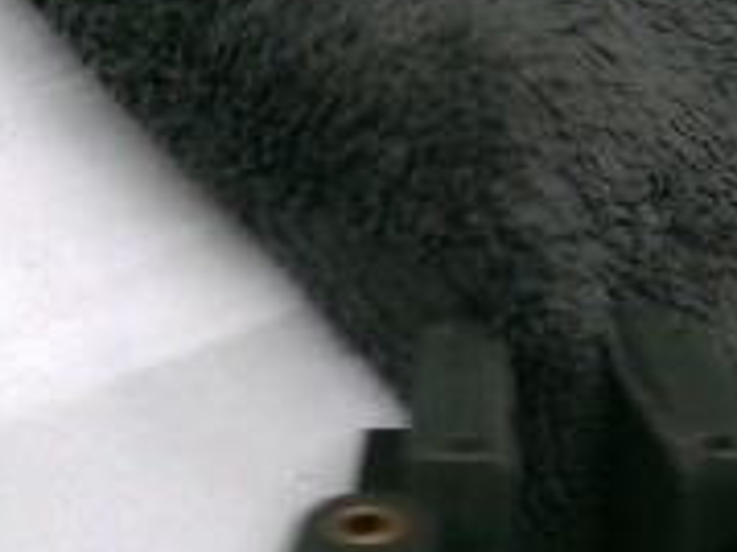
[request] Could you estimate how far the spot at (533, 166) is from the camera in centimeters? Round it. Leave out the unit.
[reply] 10
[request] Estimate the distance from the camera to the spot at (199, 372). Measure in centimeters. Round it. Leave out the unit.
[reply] 11
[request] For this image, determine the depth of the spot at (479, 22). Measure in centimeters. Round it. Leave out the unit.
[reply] 10
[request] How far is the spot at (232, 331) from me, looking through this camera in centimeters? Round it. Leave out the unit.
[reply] 11
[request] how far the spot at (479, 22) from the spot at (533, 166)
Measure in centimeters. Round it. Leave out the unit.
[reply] 2
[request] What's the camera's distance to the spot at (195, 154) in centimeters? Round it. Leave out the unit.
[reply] 10
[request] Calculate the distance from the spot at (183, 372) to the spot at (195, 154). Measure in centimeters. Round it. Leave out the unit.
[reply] 3
